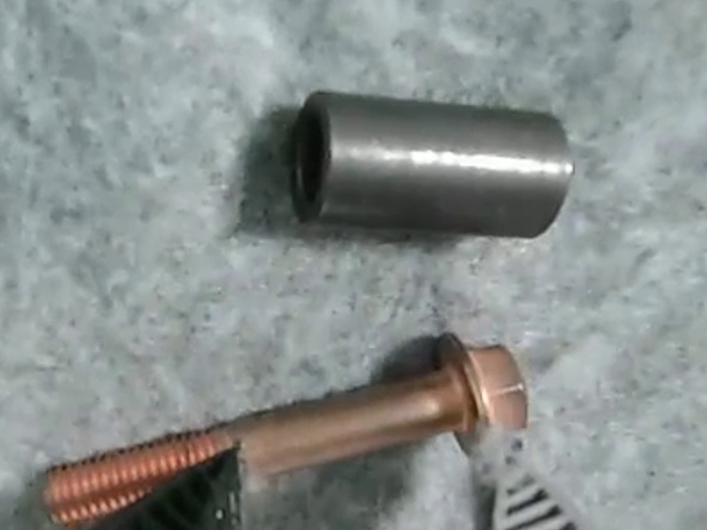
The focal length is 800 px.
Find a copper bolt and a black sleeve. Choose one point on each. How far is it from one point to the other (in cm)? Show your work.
Copper bolt: at (311, 425), depth ≈ 11.8 cm
Black sleeve: at (431, 165), depth ≈ 9.8 cm
Offset across the image ≈ 3.7 cm
Depth offset = 11.8 − 9.8 = 2.0 cm
Total distance = √(offset across the image² + depth offset²) = √(3.7² + 2.0²) = 4.2 cm
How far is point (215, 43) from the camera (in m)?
0.094
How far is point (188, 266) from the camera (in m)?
0.105
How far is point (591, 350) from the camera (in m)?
0.128
